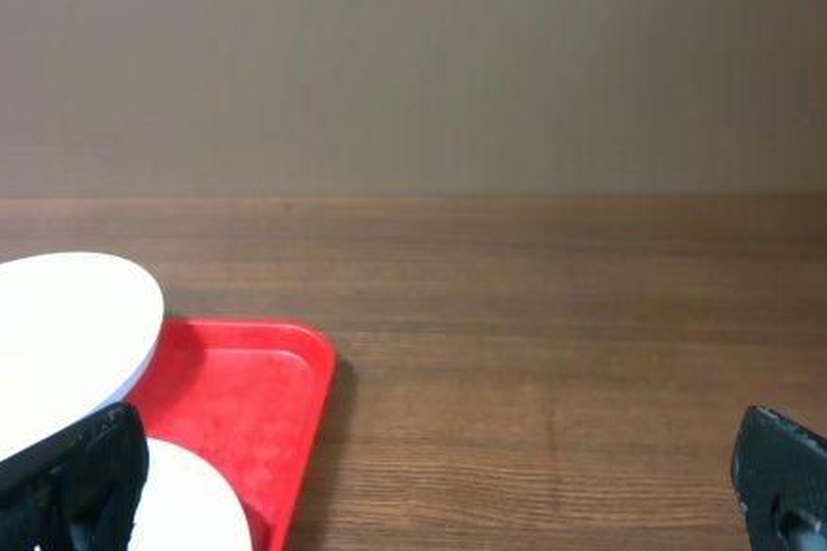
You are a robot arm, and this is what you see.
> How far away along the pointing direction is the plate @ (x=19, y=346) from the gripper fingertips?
244 millimeters
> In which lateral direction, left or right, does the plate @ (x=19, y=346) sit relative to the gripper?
left
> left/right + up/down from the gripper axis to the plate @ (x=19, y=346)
271 millimeters left and 171 millimeters down
